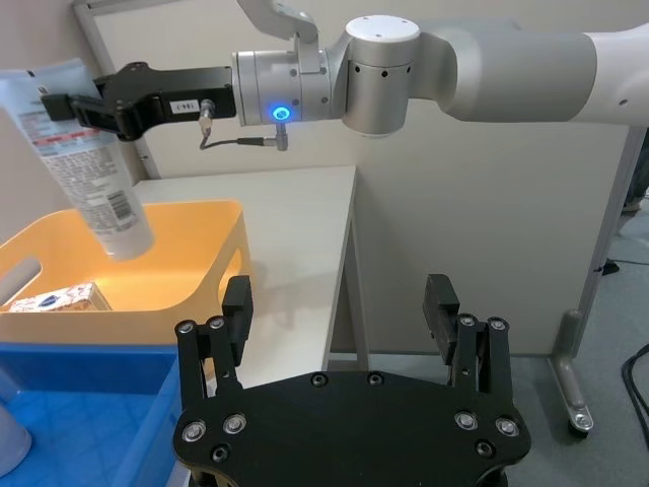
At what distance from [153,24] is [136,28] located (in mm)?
36

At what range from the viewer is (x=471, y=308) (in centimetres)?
104.9

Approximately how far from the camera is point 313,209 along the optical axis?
0.733 metres

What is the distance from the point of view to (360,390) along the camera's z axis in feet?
0.388

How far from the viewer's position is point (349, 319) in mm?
1105

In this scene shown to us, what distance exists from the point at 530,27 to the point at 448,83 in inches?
18.51

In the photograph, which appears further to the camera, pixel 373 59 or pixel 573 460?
pixel 573 460

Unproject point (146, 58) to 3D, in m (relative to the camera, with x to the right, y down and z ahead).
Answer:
(-0.338, -0.354, 0.753)

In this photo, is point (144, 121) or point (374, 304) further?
point (374, 304)

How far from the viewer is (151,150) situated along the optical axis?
0.871 meters

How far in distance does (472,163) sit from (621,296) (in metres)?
1.079

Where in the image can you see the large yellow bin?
[151,304]

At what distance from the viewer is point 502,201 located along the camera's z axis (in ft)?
2.811

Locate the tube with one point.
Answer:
(87, 162)

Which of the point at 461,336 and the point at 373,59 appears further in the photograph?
the point at 373,59

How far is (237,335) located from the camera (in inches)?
6.12

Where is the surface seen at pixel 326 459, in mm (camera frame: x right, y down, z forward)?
(1, 55, 101)

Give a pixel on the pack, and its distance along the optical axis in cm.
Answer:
[57,298], 38.2 cm

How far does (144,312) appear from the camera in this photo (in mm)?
360

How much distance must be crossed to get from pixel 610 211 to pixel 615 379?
2.043 ft
